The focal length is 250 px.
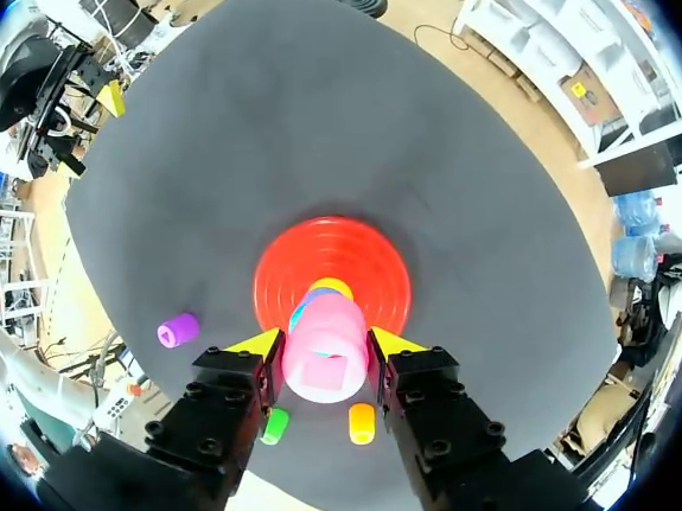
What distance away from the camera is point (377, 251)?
0.829ft

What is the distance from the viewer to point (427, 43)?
0.936 metres

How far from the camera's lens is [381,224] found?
0.269 meters

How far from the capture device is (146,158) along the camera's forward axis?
0.924ft

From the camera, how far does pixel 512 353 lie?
0.876ft

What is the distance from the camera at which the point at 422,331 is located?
0.273 metres

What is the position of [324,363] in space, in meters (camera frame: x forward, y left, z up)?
(0.083, 0.006, -0.038)

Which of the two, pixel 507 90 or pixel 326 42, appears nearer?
pixel 326 42

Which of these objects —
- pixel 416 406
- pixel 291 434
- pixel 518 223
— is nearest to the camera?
pixel 416 406

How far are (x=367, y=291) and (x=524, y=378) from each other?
0.293 meters

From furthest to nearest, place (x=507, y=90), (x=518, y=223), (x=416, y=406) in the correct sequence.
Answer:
(x=507, y=90) → (x=518, y=223) → (x=416, y=406)

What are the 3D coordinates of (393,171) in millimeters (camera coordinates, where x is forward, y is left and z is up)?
(267, -59, 94)

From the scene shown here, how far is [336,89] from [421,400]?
323 mm

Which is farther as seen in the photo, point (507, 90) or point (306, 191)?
point (507, 90)

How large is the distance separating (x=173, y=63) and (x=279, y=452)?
2.233 ft

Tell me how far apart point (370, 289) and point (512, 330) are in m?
0.210

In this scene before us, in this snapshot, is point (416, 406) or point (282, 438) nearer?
point (416, 406)

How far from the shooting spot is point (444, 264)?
269mm

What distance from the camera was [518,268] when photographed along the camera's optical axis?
263mm

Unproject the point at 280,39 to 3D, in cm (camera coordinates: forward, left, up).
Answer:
(26.3, 8.9, 32.1)

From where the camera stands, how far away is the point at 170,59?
0.887 ft

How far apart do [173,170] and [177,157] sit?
20mm

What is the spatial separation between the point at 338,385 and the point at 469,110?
0.337m
